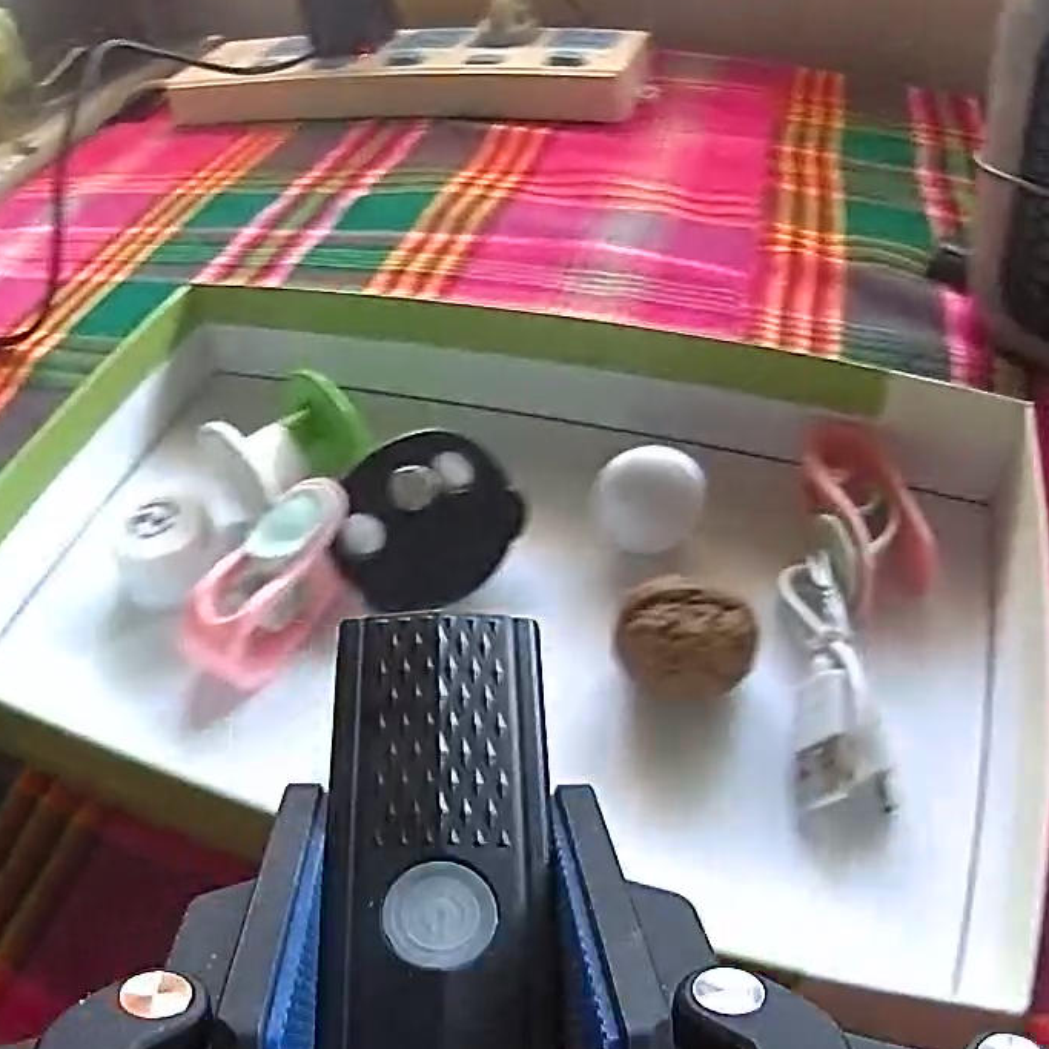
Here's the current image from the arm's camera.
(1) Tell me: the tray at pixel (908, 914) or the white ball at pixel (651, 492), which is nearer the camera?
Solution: the tray
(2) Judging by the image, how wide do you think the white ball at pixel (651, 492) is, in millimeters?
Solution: around 25 millimeters
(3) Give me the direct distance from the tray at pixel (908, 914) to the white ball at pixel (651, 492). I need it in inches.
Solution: around 4.1 inches
